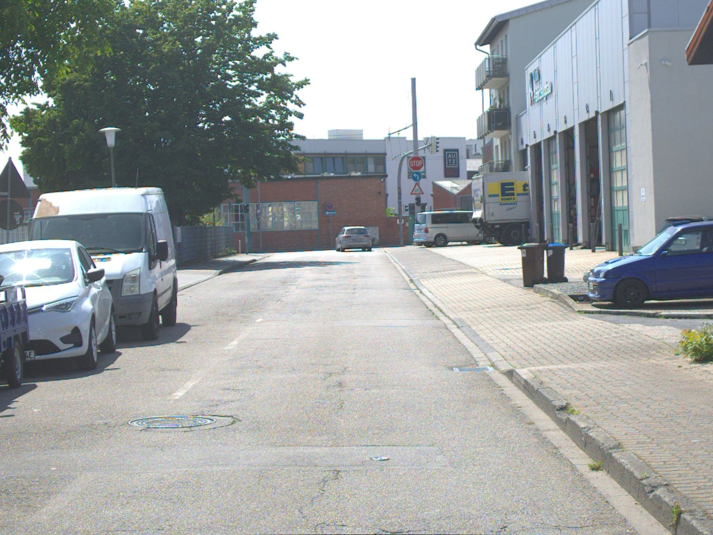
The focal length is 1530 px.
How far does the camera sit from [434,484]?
933cm

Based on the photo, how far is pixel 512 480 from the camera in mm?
9475

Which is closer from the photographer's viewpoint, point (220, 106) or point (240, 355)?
point (240, 355)

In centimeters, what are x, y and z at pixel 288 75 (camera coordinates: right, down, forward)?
(-300, -850, 6793)

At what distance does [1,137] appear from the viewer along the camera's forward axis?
30987mm

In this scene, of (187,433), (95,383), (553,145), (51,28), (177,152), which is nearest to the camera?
(187,433)

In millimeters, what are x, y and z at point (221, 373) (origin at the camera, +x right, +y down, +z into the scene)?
(-1491, 1165, 16895)

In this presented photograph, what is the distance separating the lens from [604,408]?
12.2 meters

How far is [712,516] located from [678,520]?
0.21 m

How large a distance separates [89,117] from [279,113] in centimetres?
885

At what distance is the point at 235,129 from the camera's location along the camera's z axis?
64919 mm

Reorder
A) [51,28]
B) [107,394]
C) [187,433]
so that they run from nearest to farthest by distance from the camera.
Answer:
1. [187,433]
2. [107,394]
3. [51,28]

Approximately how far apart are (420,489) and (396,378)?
722 cm

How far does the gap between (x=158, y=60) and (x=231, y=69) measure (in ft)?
19.4

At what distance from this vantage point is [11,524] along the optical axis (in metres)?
8.20

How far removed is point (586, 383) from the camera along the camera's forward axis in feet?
46.6

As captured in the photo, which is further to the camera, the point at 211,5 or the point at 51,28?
the point at 211,5

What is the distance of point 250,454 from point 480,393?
4656 millimetres

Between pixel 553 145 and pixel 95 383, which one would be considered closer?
pixel 95 383

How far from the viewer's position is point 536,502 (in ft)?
28.3

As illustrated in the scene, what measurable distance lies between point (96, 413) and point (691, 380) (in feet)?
17.8

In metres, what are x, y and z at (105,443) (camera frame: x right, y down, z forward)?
(-1.84, 1.28, 11.23)

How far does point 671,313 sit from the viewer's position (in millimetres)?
24608
